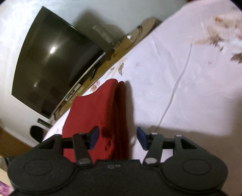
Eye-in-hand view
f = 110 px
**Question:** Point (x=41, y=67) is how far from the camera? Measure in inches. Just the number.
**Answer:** 33.5

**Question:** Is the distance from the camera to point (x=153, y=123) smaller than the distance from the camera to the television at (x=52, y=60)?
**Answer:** Yes.

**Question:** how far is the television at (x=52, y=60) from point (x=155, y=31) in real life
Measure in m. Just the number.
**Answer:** 0.888

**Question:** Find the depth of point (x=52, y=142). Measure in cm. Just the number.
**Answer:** 7.6

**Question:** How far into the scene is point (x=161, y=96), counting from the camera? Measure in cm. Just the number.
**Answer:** 18.9

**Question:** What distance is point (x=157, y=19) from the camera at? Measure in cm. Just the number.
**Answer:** 82.6

